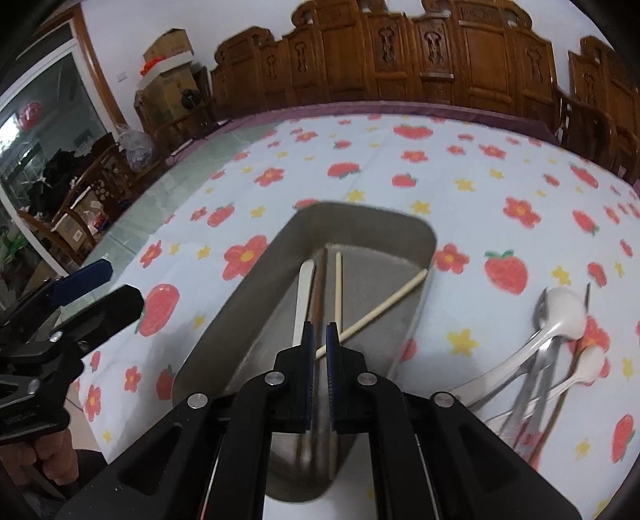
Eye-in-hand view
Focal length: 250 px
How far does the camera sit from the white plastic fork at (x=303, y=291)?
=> Somewhere near 21.7cm.
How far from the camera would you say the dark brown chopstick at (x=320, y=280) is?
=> I'd estimate 22.7cm.
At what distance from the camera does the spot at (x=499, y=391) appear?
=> About 12.6cm.
